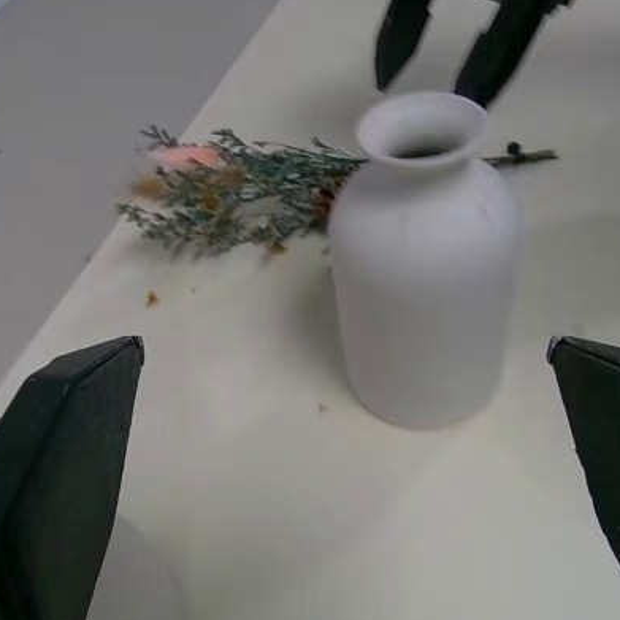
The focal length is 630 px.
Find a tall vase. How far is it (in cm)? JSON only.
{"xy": [427, 222], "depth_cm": 21.5}
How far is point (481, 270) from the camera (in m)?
0.228
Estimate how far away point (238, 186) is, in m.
0.374
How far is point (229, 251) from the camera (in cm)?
38.2
